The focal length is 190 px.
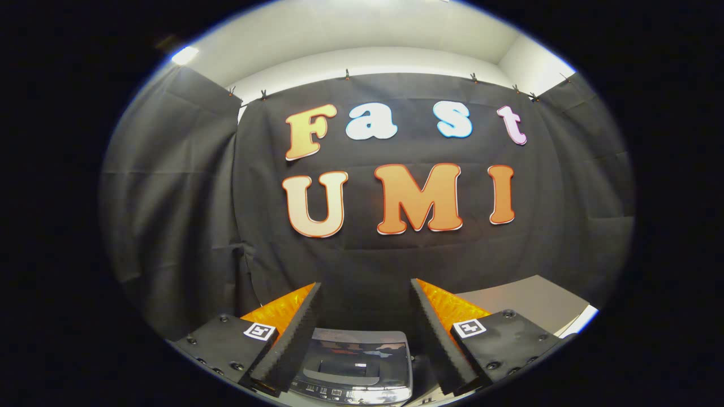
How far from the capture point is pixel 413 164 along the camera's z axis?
76.7cm

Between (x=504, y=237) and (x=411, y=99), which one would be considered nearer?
(x=504, y=237)

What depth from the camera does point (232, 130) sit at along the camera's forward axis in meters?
0.839

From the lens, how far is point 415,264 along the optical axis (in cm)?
74.0

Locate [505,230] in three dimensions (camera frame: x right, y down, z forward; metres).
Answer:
(0.645, 0.103, 0.685)

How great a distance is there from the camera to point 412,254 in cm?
74.4

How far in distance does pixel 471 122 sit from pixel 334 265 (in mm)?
1060

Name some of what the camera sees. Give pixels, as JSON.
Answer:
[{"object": "small toy washing machine", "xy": [355, 367]}]

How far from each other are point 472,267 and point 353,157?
31.26 inches

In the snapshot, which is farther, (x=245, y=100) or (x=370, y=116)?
(x=245, y=100)

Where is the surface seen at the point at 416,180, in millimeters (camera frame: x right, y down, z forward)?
(209, -151, 759)

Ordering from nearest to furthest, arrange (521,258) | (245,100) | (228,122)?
(521,258) → (228,122) → (245,100)

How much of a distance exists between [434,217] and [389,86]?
0.881 meters

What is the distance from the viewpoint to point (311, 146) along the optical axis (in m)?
0.861

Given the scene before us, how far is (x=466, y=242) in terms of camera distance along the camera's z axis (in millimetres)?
713

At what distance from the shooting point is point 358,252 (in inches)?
30.69

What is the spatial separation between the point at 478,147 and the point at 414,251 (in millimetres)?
641

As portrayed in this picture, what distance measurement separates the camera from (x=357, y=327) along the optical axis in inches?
30.27
